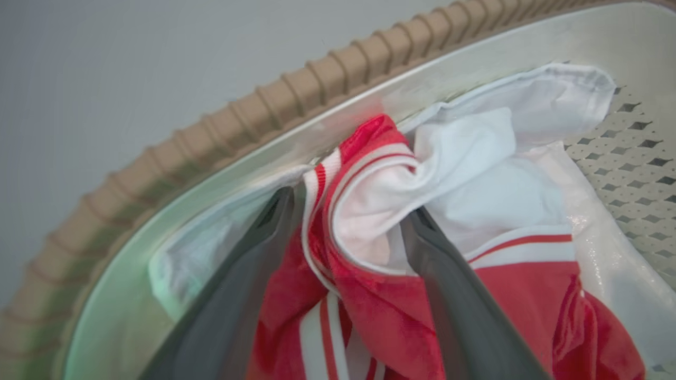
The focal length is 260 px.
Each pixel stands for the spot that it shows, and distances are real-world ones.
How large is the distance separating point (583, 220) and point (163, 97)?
13.16 inches

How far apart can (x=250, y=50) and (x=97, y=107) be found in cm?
12.2

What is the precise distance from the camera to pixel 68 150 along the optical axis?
0.172m

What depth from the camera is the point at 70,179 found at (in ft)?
0.564

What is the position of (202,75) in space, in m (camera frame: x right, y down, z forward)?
(-0.108, -0.099, 0.199)

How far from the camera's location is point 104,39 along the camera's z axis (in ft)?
0.595

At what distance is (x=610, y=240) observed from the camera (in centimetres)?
18.3

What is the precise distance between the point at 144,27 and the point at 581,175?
35.7 centimetres

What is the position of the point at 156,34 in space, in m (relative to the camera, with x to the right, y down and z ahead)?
(-0.142, -0.130, 0.191)

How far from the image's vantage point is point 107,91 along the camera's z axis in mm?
181

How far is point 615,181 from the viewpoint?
16.8cm

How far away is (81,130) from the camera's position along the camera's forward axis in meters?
0.175

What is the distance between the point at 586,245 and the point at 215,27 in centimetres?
33.9

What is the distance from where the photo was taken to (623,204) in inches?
6.60

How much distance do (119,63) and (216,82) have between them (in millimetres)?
71

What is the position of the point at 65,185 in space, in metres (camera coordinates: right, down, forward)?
(-0.194, -0.011, 0.171)

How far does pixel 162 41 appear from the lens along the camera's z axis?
0.192m

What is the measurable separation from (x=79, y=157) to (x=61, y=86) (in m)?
0.054
